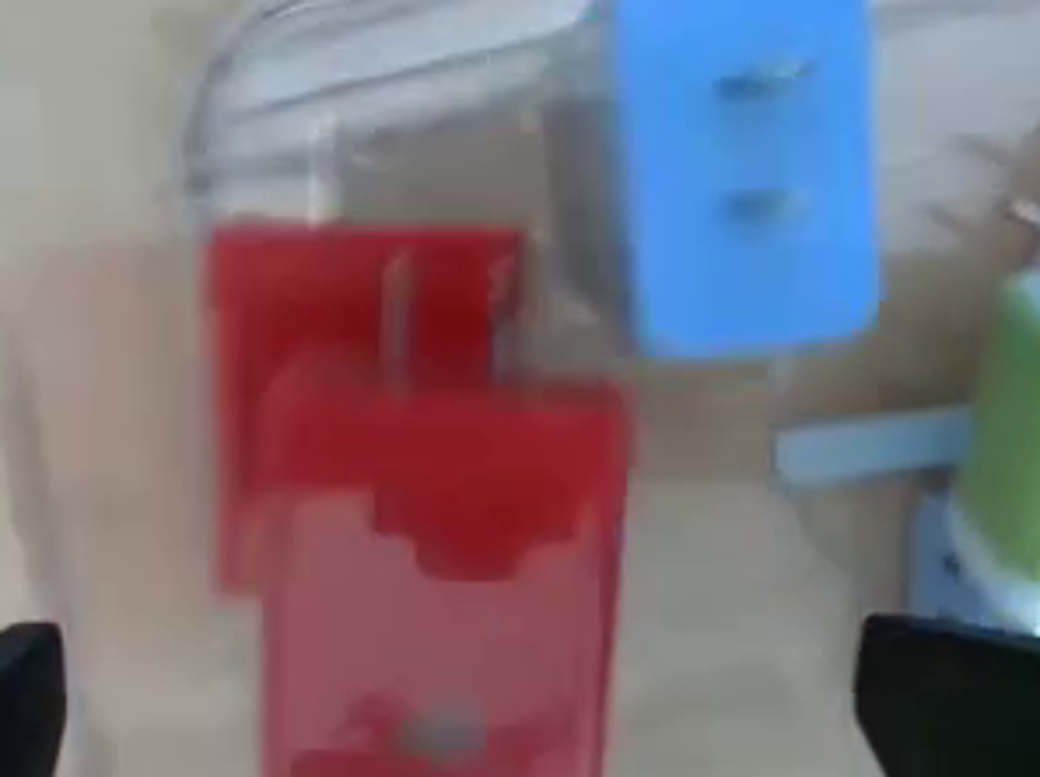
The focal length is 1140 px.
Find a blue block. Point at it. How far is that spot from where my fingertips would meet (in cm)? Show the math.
Where the fingertips would meet: at (481, 671), depth ≈ 10.9 cm
Blue block: at (744, 5), depth ≈ 12.3 cm
Forward = object depth - fingertip depth = 12.3 - 10.9 = 1.4 cm
Right of the fingertips ≈ 3.0 cm
Down from the fingertips ≈ -7.0 cm
Total distance = √(forward² + right² + down²) = √(1.4² + 3.0² + (-7.0)²) = 7.7 cm
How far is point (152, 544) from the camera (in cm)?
20.2
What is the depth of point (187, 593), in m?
0.204
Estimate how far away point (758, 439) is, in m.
0.193
